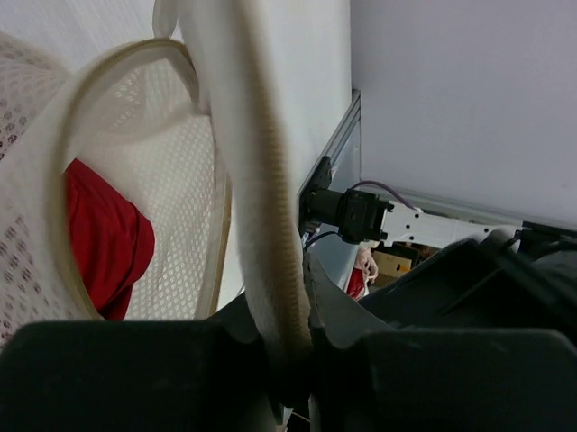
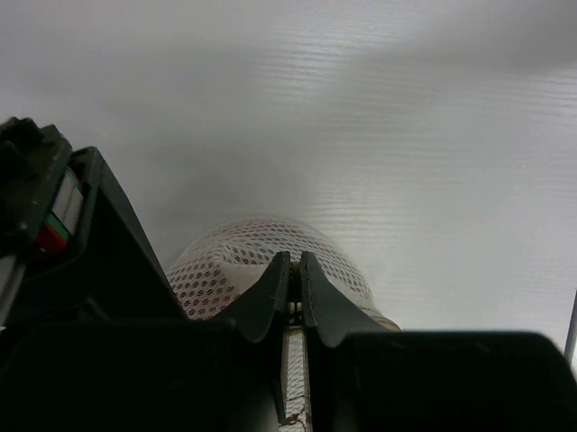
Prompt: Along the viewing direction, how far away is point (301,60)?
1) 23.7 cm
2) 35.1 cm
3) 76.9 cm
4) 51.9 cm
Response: 1

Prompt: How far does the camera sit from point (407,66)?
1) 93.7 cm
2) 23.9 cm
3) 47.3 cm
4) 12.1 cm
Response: 2

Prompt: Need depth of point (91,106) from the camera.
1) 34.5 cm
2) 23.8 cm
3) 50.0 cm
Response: 2

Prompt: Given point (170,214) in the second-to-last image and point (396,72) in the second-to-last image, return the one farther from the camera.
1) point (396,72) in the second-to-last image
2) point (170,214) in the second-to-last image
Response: 1

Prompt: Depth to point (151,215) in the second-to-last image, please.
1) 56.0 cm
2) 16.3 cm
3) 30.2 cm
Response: 3

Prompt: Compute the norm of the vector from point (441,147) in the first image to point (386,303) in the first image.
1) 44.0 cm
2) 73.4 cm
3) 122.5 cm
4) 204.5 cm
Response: 2

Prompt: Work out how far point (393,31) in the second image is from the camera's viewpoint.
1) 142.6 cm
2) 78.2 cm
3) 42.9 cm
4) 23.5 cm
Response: 4

